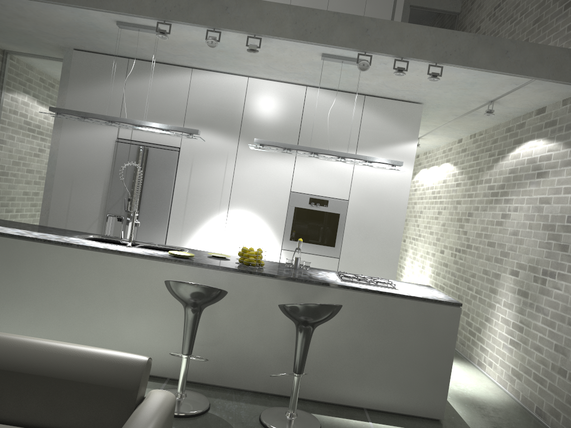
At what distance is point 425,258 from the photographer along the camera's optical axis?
857 cm

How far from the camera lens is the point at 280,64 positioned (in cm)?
520

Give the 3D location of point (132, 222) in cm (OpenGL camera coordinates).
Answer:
(-133, -7, -430)

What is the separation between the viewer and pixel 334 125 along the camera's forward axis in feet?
19.2

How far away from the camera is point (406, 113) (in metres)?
5.86

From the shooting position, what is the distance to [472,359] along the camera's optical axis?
6.01 m

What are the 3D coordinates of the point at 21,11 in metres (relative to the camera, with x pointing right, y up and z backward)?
(-2.54, 1.95, -4.75)

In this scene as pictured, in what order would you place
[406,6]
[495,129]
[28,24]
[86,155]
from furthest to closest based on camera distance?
[406,6], [495,129], [86,155], [28,24]

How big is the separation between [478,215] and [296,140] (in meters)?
2.65

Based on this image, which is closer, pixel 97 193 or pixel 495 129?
pixel 97 193

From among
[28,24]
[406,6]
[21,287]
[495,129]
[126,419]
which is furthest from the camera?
[406,6]

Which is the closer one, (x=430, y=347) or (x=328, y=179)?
(x=430, y=347)

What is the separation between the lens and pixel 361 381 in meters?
4.01

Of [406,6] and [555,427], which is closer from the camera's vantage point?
[555,427]

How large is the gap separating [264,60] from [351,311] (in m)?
2.75

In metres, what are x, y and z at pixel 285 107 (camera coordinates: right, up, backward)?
(0.00, 1.27, -5.86)

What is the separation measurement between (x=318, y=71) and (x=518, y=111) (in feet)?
7.69

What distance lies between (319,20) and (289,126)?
1670 millimetres

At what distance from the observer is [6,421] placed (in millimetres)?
2238

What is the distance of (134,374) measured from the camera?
2332 mm

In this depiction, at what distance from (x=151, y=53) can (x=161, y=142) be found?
101 cm

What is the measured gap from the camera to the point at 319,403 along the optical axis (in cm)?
400

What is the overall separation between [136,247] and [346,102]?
3016 millimetres
